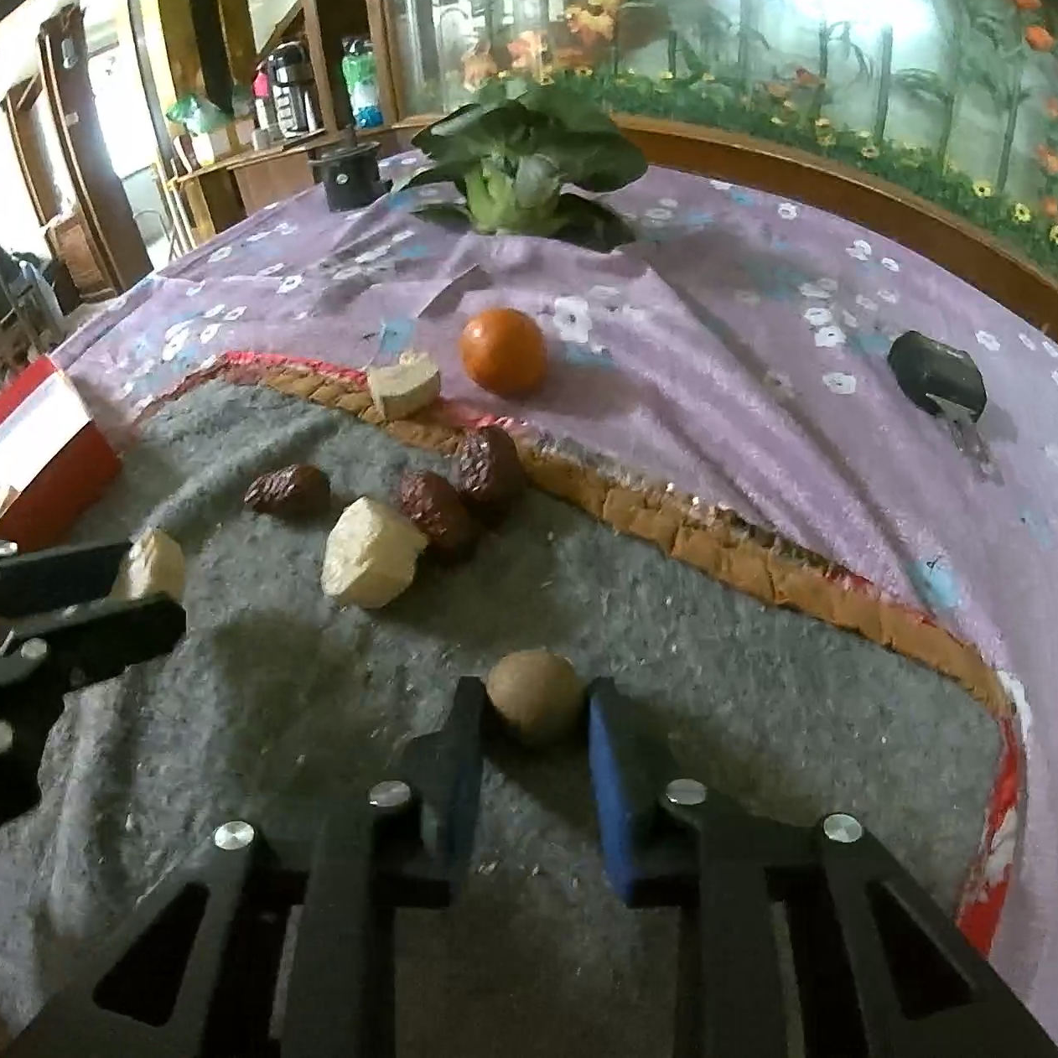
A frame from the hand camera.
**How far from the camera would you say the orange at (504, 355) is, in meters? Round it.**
0.18 m

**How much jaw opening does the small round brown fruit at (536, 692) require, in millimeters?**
19 mm

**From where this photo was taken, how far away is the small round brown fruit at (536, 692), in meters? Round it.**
0.11 m

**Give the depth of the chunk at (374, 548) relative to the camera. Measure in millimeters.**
125 mm

